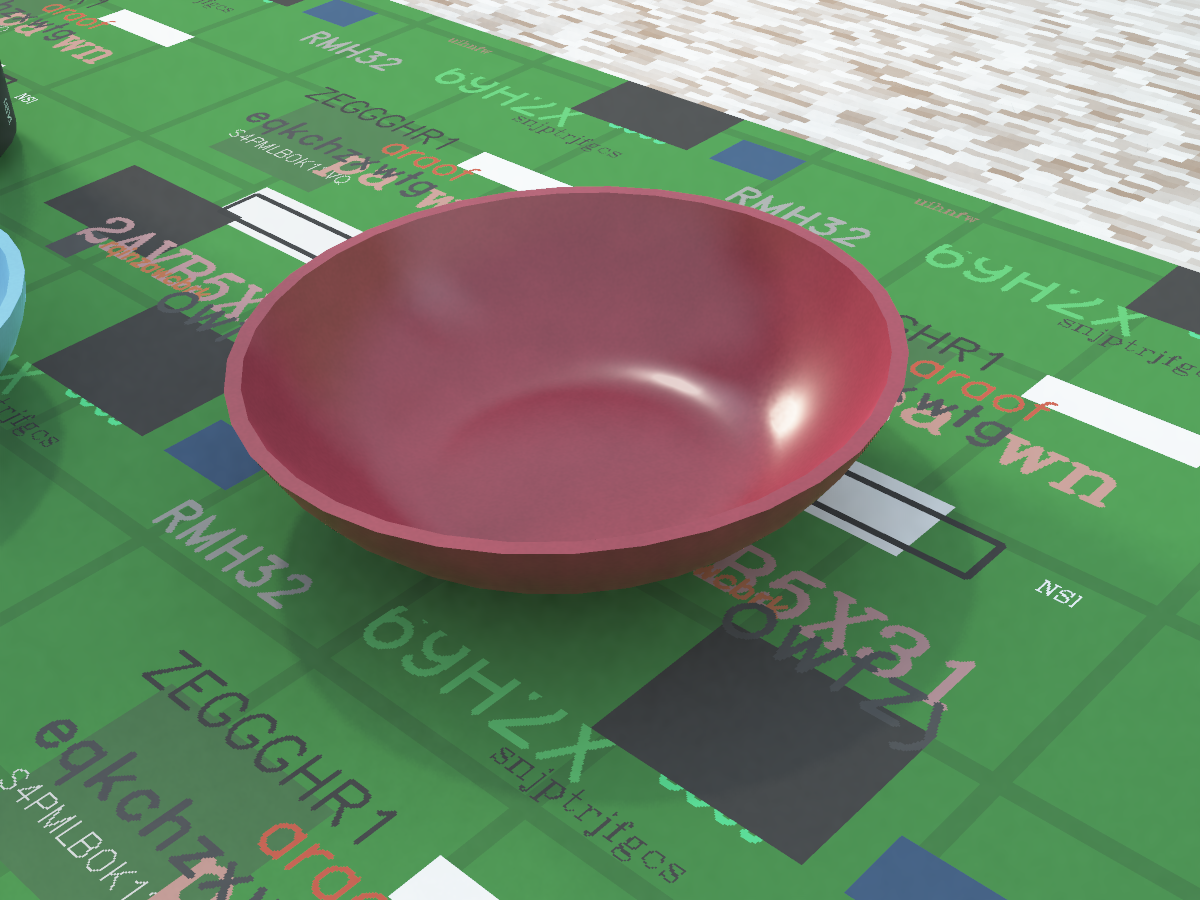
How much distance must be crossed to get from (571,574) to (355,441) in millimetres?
76

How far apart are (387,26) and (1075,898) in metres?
0.372

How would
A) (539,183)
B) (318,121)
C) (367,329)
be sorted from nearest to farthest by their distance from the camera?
(367,329) → (539,183) → (318,121)

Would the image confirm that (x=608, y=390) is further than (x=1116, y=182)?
No

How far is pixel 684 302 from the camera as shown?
1.153ft

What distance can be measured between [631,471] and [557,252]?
0.197ft

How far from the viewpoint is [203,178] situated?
443 mm

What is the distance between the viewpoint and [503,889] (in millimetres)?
246

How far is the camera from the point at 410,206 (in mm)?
425

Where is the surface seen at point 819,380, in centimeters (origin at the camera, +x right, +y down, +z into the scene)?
(4.2, -1.3, 32.3)

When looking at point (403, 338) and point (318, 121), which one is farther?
point (318, 121)

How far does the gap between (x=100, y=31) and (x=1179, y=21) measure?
2040 millimetres

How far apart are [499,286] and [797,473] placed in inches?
3.36

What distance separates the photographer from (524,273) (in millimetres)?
357

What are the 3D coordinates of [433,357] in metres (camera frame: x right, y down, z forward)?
(-0.034, -0.019, 0.347)

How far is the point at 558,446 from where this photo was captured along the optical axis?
0.330 metres

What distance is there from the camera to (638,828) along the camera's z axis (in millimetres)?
255

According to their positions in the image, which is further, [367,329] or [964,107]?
[964,107]

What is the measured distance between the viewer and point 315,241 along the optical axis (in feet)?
1.352

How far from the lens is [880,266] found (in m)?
0.390

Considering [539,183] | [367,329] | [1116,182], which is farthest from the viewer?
[1116,182]

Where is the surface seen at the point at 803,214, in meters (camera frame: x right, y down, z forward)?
(0.050, -0.058, 0.413)
